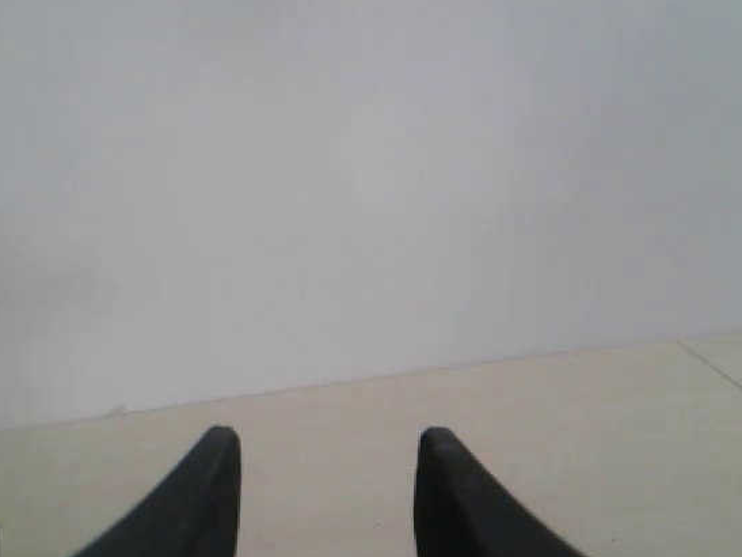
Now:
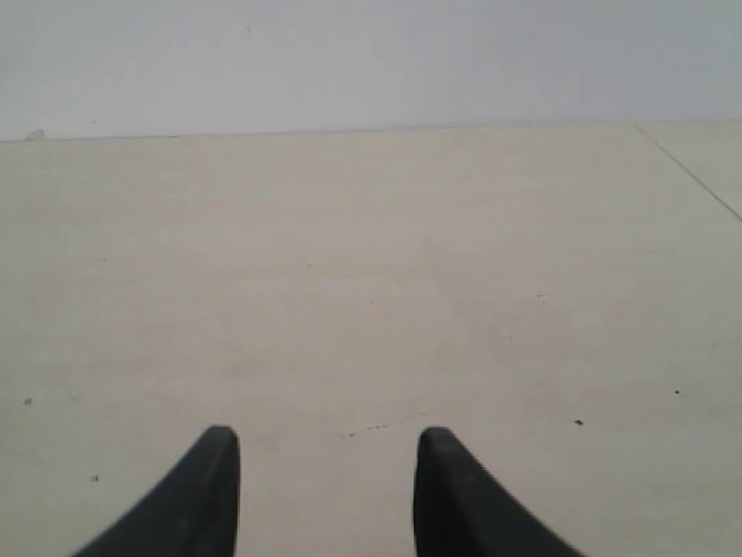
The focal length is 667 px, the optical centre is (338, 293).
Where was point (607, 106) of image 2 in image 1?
[641, 332]
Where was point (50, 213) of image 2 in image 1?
[130, 495]
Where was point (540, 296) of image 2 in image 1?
[612, 542]
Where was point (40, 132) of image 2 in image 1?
[120, 413]
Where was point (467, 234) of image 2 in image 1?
[526, 478]
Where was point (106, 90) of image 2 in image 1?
[179, 370]
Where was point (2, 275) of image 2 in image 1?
out of view
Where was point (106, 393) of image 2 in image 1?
out of view
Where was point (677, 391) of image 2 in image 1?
out of view
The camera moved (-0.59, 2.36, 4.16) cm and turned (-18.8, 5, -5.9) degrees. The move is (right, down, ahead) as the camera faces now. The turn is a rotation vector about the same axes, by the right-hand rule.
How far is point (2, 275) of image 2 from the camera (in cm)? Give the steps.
Same point in image 1: out of view, so can't triangulate
Depth ≈ 47.0 cm
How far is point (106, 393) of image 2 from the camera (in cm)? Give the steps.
Same point in image 1: out of view, so can't triangulate
Depth ≈ 37.4 cm
